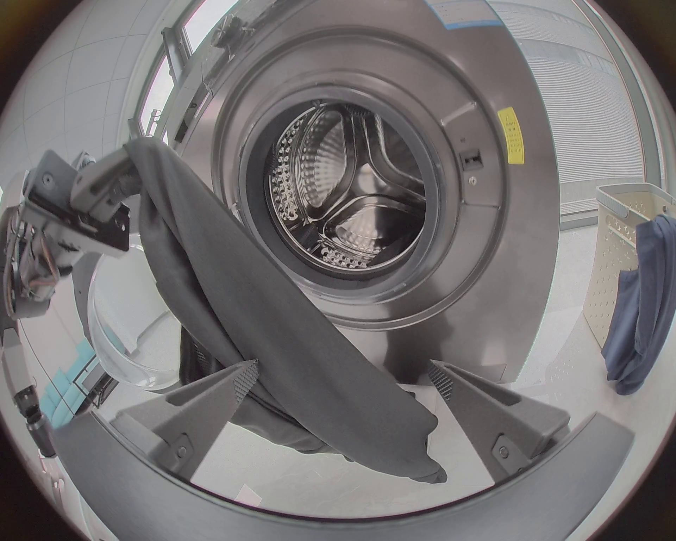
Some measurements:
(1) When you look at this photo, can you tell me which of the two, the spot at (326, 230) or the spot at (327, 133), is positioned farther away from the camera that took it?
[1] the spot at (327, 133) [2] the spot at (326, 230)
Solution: 2
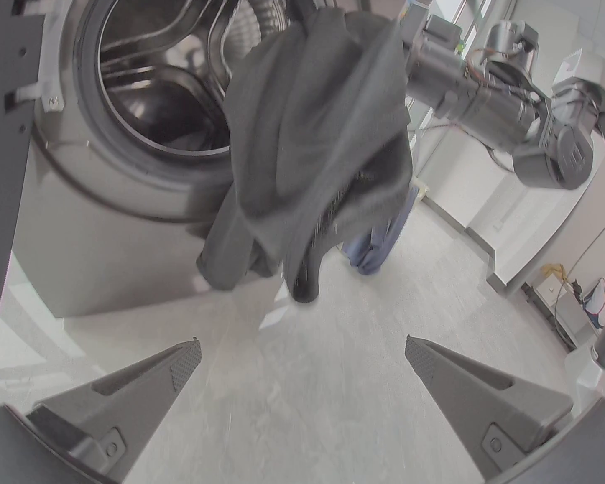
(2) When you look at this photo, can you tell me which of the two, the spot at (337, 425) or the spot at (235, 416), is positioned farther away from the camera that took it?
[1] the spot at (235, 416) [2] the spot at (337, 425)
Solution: 2
